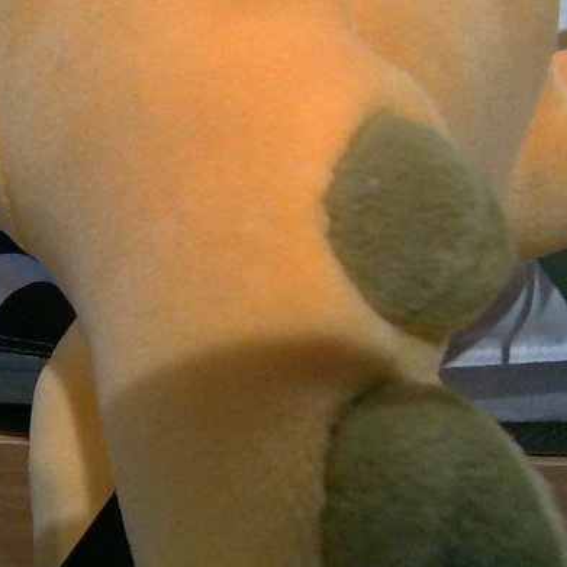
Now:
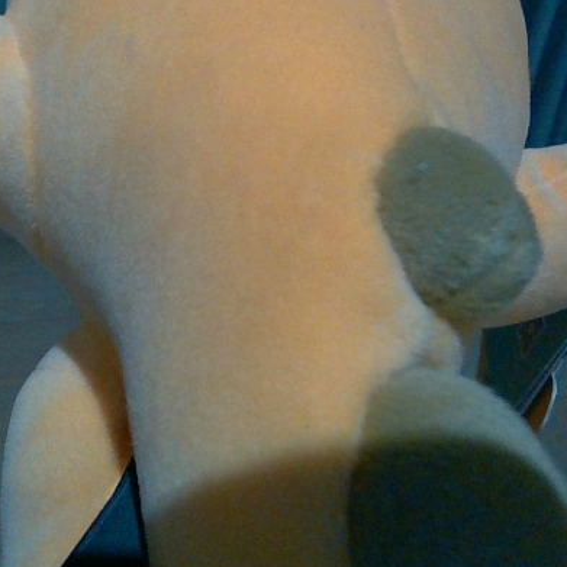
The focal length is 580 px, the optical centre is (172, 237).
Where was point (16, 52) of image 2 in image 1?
moved
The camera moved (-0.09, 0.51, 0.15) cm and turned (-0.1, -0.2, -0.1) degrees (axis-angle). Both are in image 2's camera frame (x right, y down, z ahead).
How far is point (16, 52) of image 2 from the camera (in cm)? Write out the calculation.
In image 1: it moved, so can't triangulate
Depth by eye ≈ 10.0 cm
